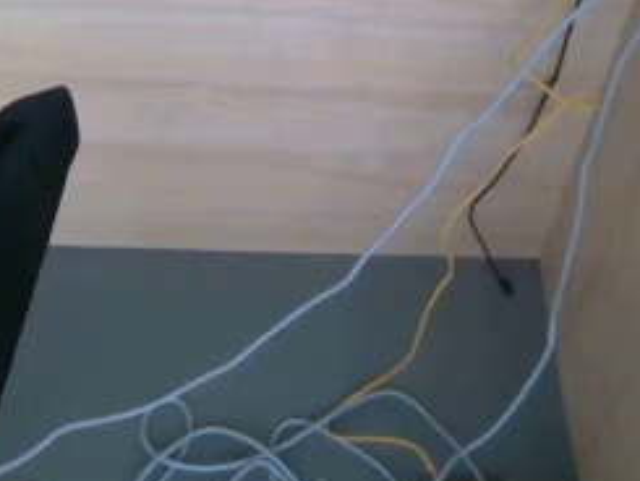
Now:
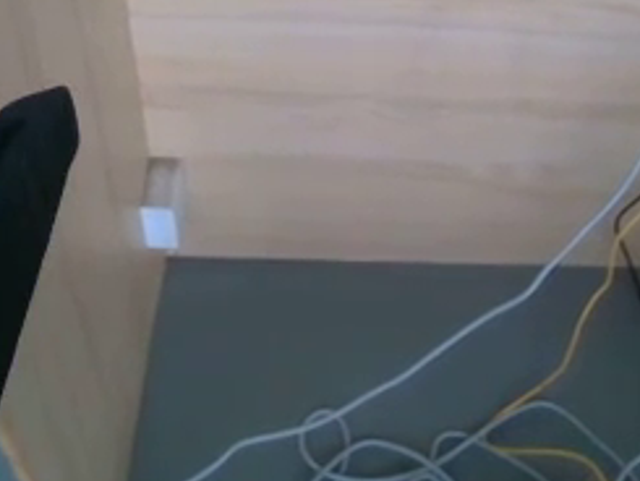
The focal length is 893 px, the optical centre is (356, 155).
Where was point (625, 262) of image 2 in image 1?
[482, 252]
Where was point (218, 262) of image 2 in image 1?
[82, 249]
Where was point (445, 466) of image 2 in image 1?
[281, 453]
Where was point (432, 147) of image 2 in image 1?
[276, 135]
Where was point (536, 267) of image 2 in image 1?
[402, 259]
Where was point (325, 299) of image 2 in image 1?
[185, 286]
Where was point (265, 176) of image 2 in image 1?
[115, 163]
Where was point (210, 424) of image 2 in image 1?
[53, 407]
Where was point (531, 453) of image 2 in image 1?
[370, 441]
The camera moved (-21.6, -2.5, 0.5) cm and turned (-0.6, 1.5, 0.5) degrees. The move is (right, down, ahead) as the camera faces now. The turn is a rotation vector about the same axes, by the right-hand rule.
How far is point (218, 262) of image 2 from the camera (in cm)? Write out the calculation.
In image 1: (82, 249)
Lens distortion: small
Without the rotation = (82, 249) rotated by (0.6, -1.5, -0.5) degrees = (57, 243)
Disparity in x = 57 - 218 = -161 px
Pixels from centre = 57 - 356 = -299 px
Depth = (focal length · move right - pixels from centre · move ahead) / disparity = (893 · (-21.6) - (-299) · 0.5) / (-161) = (-19288.8 - (-149.5)) / (-161) = -19139.3 / (-161) = 118.9 cm
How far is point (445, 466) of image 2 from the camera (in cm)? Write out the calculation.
In image 1: (281, 453)
Lens distortion: small
Without the rotation = (281, 453) rotated by (0.6, -1.5, -0.5) degrees = (260, 444)
Disparity in x = 260 - 445 = -185 px
Pixels from centre = 260 - 356 = -96 px
Depth = (focal length · move right - pixels from centre · move ahead) / disparity = (893 · (-21.6) - (-96) · 0.5) / (-185) = (-19288.8 - (-48)) / (-185) = -19240.8 / (-185) = 104.0 cm
